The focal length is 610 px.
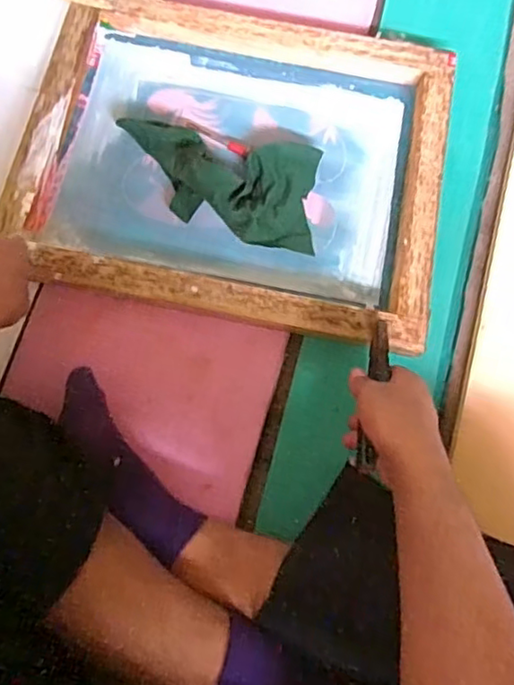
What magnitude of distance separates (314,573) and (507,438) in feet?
0.829

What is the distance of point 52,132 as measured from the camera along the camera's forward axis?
0.647m

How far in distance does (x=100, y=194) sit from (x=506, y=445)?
51.3 centimetres

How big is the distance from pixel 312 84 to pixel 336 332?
312mm

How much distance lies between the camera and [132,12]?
2.201 ft

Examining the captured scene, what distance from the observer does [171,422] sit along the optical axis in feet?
2.136

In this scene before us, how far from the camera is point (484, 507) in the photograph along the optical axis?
2.181 ft

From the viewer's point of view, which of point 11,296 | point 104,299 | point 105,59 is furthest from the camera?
point 105,59

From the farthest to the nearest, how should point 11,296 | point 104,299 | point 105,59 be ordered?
point 105,59
point 104,299
point 11,296

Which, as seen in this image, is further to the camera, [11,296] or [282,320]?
[282,320]

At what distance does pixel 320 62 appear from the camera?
27.50 inches

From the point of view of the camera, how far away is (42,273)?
615 millimetres

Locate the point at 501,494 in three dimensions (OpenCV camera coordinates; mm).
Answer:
(247, 148, 660)

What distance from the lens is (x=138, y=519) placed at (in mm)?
561

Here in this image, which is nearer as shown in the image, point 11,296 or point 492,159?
point 11,296

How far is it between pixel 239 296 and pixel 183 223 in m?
0.115

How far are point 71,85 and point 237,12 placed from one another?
0.231m

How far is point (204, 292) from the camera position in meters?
0.634

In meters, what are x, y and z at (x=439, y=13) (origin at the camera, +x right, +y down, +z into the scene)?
(0.234, -0.424, 0.738)

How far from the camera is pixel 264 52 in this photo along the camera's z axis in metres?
0.699

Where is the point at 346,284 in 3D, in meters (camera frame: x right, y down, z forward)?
(0.099, -0.069, 0.681)

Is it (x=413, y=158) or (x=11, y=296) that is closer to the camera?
(x=11, y=296)

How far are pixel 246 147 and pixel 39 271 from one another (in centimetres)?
27.1
